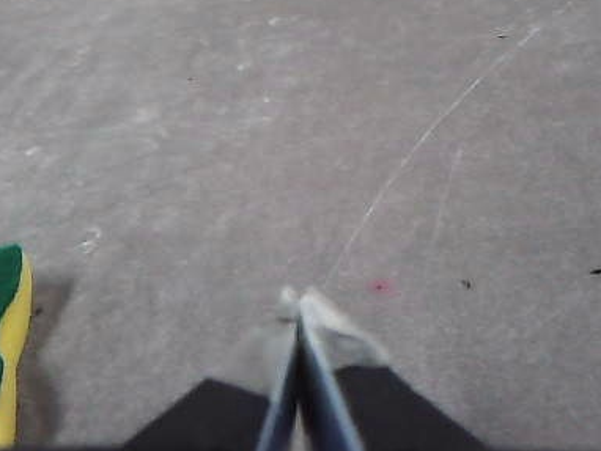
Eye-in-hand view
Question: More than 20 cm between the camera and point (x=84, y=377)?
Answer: yes

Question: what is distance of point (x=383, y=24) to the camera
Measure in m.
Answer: roughly 0.54 m

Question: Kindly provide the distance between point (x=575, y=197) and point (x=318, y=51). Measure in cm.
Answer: roughly 25 cm

